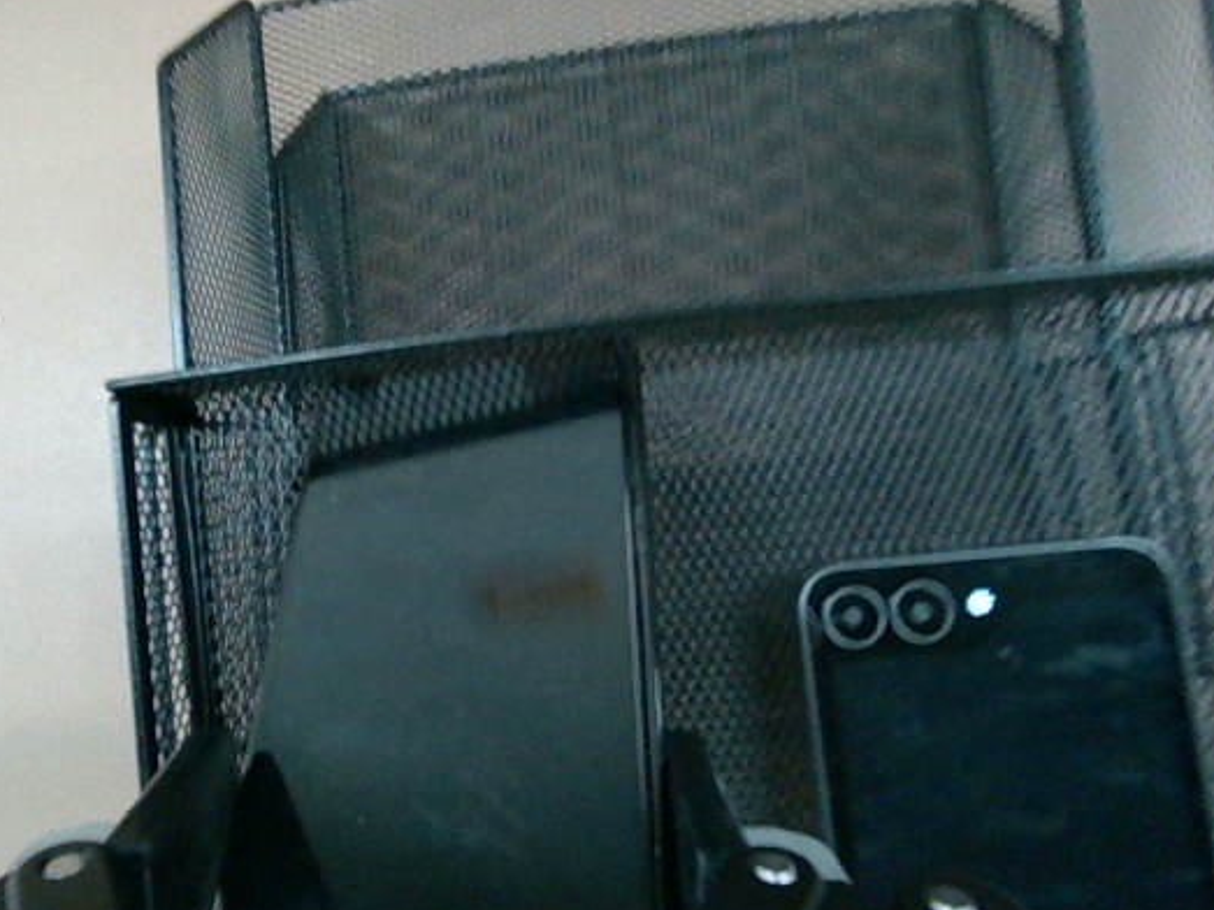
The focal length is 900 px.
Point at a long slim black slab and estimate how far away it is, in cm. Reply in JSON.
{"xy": [463, 674], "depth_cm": 15.0}
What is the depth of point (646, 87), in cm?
33.6
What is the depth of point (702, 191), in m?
0.331
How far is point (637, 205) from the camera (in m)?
0.334
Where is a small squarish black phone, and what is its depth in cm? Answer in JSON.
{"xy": [1006, 753], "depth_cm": 17.6}
